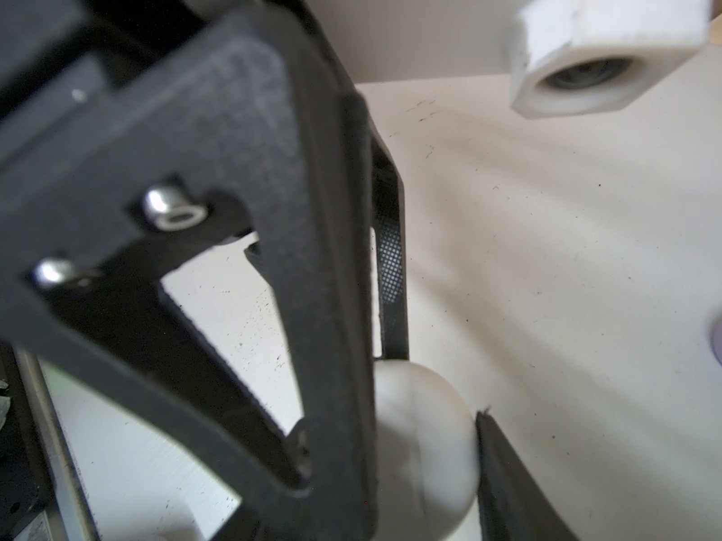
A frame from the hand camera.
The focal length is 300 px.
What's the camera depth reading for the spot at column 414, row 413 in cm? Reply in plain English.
8.3 cm from the camera.
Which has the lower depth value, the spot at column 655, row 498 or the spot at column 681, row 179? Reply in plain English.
The spot at column 655, row 498 is nearer the lens.
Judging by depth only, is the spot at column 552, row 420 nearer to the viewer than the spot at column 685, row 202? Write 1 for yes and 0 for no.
1
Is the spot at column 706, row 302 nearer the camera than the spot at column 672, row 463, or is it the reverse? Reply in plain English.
The spot at column 672, row 463, by the look of it.
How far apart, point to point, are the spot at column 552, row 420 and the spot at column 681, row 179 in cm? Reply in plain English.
Around 23.9 cm, point to point.
